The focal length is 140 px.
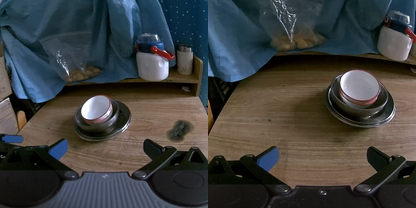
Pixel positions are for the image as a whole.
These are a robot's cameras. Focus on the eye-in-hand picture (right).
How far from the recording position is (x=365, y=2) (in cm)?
31.8

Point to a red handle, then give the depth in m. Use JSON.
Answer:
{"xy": [411, 35], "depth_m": 0.310}

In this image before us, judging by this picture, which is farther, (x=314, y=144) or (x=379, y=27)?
(x=379, y=27)

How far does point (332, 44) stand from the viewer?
1.433 feet

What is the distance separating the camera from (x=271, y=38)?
37.3cm

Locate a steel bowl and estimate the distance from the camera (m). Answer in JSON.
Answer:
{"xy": [360, 108], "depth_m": 0.274}

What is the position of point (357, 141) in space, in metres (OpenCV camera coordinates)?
(0.092, 0.077, 0.273)

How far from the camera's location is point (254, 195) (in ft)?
0.156

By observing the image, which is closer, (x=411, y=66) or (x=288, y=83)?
(x=288, y=83)

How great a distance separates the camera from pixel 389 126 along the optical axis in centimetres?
29.4

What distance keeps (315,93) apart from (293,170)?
210 millimetres

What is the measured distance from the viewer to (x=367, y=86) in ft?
0.965

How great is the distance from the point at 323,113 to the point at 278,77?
0.201 metres

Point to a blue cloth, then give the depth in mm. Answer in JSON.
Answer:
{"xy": [246, 32], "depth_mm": 355}

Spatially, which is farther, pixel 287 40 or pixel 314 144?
pixel 287 40

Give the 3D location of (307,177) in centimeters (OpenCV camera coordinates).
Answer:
(-0.9, 12.6, 22.2)

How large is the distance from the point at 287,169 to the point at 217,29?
1.228 feet

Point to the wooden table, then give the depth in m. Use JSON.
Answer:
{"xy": [283, 116], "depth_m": 0.323}

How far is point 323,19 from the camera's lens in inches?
15.59

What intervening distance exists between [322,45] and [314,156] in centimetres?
33.7

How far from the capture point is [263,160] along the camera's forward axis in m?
0.107
